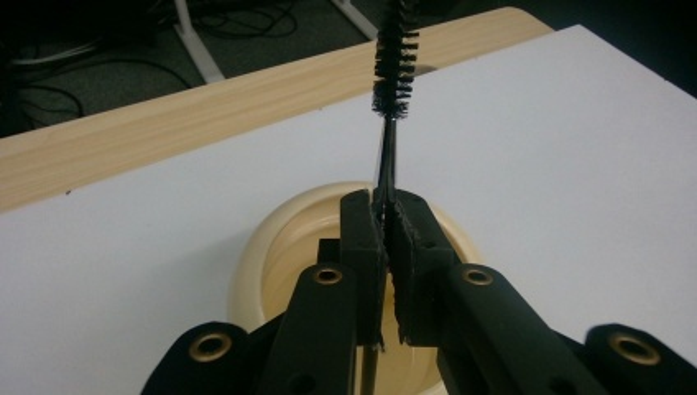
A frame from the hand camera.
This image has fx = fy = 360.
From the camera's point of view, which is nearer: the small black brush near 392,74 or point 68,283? The small black brush near 392,74
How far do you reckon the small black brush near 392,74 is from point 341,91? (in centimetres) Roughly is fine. 29 centimetres
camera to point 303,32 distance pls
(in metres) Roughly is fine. 1.58 metres
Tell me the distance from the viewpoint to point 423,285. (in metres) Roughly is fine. 0.08 metres
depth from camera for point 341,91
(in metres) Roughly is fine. 0.38 metres
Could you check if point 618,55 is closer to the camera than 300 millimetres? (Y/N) N
